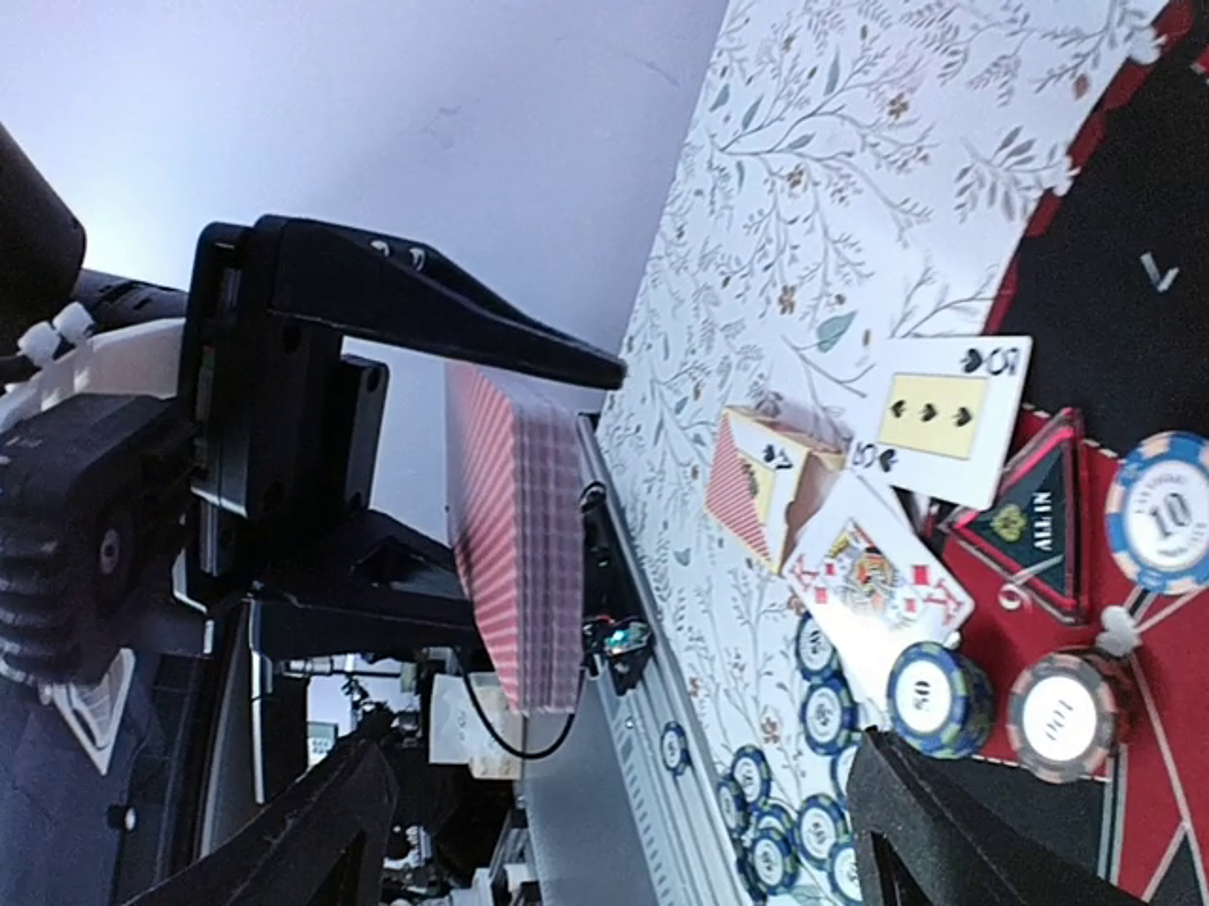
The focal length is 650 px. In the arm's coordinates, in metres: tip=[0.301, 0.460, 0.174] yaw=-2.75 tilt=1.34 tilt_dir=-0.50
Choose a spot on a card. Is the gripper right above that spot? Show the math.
Card: pixel (937, 419)
Spot straight below the gripper: (1090, 694)
Gap right in the image: about -0.048 m
Gap up in the image: about 0.110 m
Image right, in the arm's axes = (cos(yaw), sin(yaw)) = (cos(-2.75), sin(-2.75)) = (-0.924, -0.382)
Image up, in the arm's axes = (-sin(yaw), cos(yaw)) = (0.382, -0.924)
Move = gap right * image right + gap up * image up = -0.048 * (-0.924, -0.382) + 0.110 * (0.382, -0.924) = (0.086, -0.083) m
New position = tip + move = (0.301, 0.460) + (0.086, -0.083) = (0.387, 0.377) m
Length of the move = sqrt(0.086^2 + (-0.083)^2) = 0.120 m
Lined up (within 0.02 m)? 0.120 >= 0.02, so no
